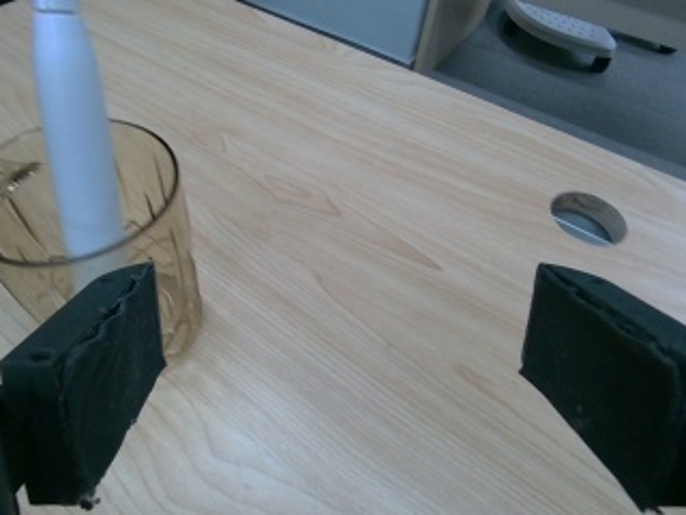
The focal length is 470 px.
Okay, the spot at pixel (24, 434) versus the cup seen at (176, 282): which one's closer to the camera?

the spot at pixel (24, 434)

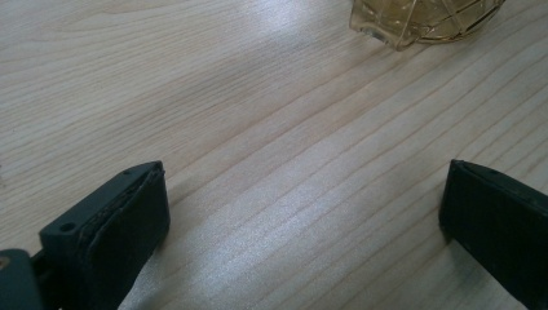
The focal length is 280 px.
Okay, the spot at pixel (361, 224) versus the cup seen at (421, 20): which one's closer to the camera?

the spot at pixel (361, 224)

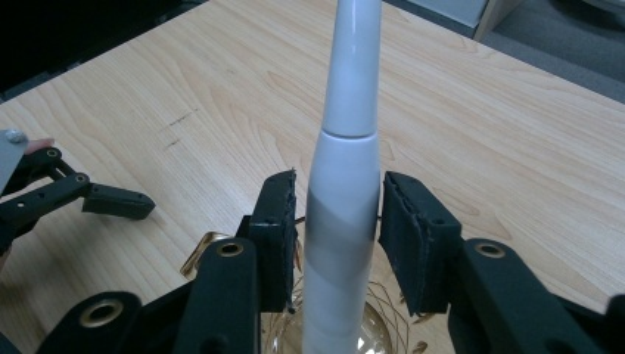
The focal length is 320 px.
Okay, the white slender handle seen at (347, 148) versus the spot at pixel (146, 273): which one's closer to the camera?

the white slender handle seen at (347, 148)

